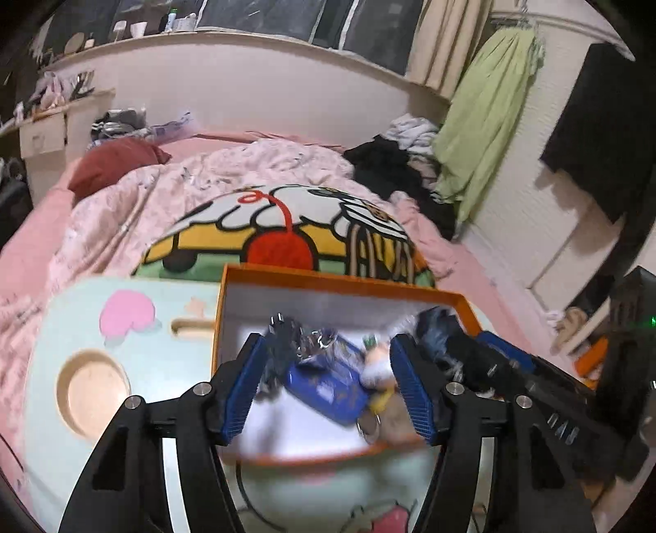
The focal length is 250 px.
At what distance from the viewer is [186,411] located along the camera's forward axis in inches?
2.37

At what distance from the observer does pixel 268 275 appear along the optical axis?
7.02 inches

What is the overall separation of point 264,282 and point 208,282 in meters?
0.083

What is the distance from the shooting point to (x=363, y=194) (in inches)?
26.43

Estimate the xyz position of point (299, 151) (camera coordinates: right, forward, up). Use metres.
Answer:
(-0.094, 0.799, 0.431)

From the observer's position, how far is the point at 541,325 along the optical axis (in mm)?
696

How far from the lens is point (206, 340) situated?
0.614 ft

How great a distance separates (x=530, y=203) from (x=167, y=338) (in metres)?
1.171

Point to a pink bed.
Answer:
(36, 254)

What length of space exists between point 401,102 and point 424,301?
1339 millimetres

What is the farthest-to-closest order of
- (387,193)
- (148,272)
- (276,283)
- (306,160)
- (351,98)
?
(351,98) > (387,193) > (306,160) > (148,272) > (276,283)

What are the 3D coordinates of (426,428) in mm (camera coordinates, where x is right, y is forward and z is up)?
(31, 65, -48)

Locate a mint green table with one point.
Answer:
(82,327)

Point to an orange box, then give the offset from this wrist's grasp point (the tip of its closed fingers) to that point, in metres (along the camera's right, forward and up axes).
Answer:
(328, 283), offset (0.001, 0.065, 0.029)

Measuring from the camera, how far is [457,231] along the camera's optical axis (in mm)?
1011

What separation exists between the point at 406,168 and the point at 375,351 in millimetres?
1111

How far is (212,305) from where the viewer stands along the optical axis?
0.211 metres

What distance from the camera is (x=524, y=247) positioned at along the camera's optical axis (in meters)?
0.794

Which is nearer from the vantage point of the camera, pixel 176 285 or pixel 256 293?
pixel 256 293

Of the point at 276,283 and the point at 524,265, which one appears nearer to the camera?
the point at 276,283
